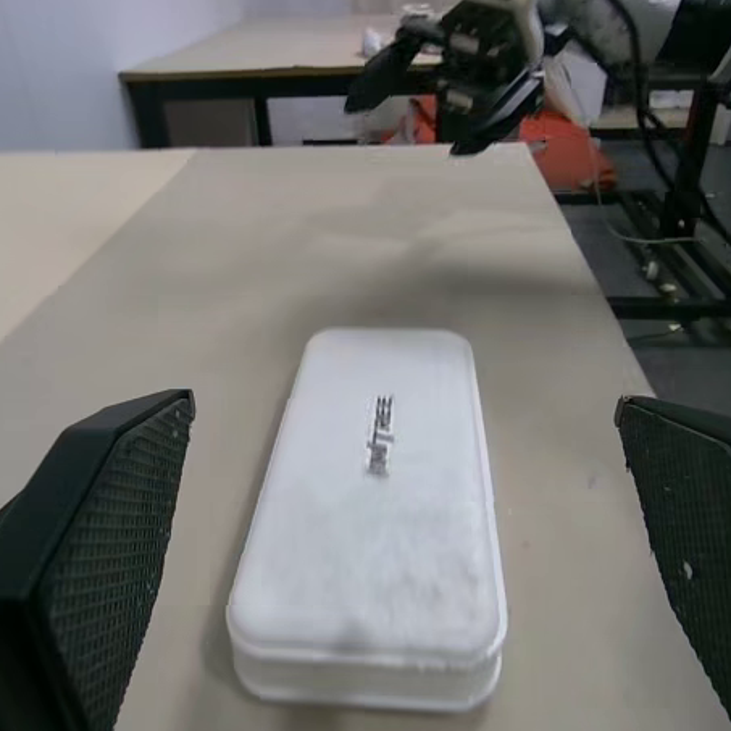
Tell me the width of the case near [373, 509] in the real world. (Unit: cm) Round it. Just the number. 8
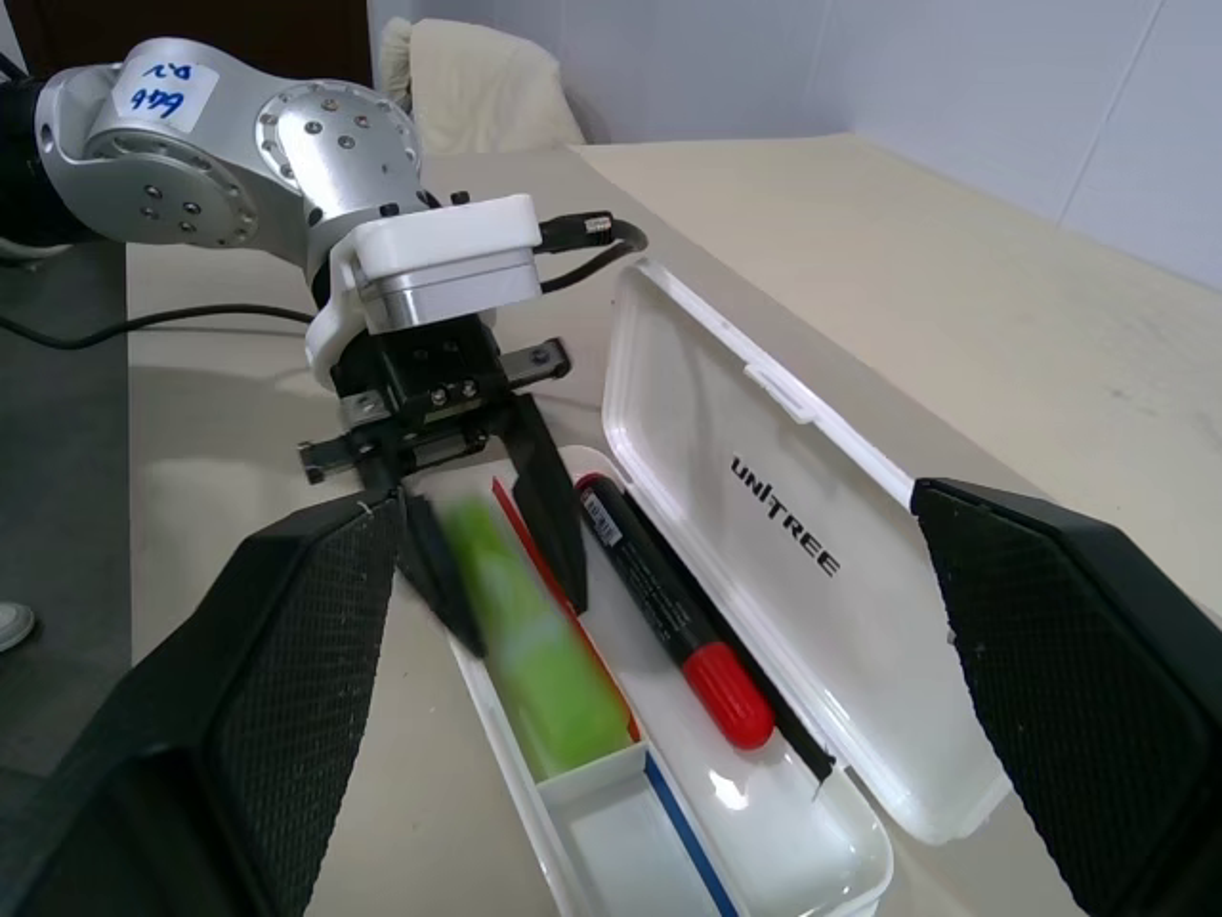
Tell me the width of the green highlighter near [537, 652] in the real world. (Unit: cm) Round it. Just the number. 3
